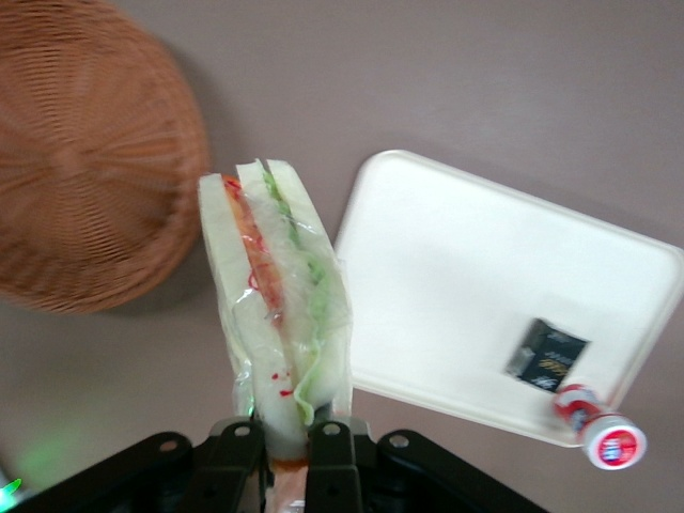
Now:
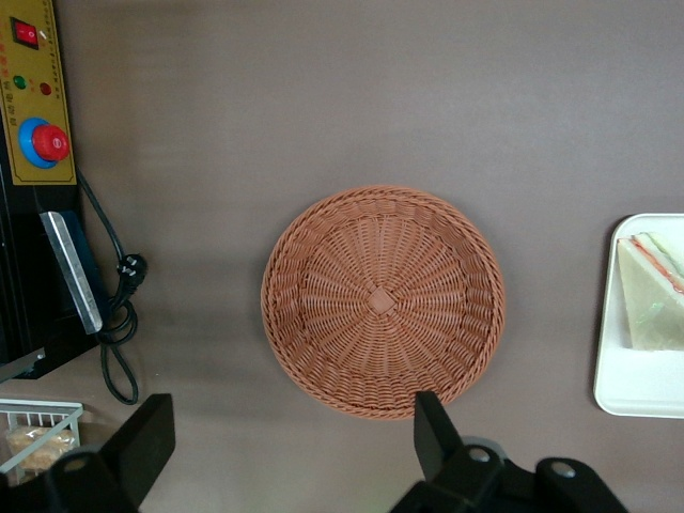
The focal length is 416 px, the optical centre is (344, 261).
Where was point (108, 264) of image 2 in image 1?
out of view
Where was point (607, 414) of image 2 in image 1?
hidden
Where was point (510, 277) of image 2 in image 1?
hidden
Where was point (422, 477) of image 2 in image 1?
[98, 396]
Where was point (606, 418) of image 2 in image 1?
hidden
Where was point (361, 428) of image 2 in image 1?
[32, 320]
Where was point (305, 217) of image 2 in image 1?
out of view
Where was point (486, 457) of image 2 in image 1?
on the gripper
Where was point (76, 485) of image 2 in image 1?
on the gripper
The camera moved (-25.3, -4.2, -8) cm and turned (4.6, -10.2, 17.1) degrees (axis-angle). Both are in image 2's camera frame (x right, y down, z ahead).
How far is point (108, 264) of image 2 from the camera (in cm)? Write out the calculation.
Match in image 1: out of view, so can't triangulate
Depth ≈ 58.4 cm
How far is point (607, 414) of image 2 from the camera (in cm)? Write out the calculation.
Match in image 1: hidden, so can't triangulate
Depth ≈ 55.2 cm
